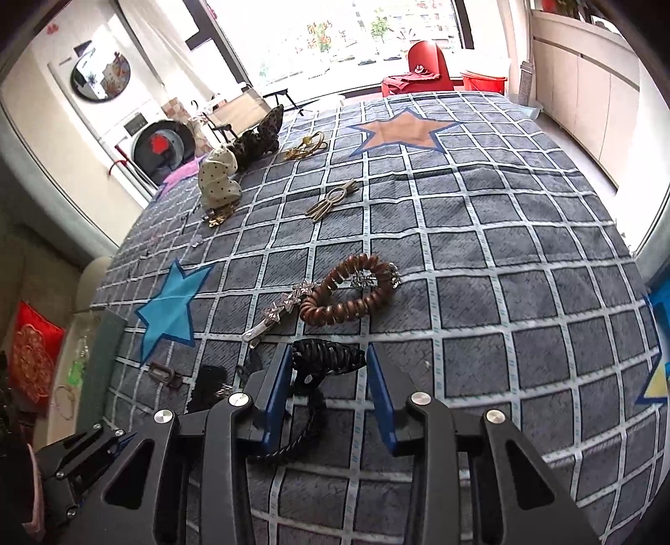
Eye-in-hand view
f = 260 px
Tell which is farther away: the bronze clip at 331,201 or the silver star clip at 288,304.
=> the bronze clip
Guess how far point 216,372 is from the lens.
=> about 6.7 in
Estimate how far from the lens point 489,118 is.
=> about 9.5 in
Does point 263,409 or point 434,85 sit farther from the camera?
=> point 434,85
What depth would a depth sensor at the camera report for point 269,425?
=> about 2.7 in
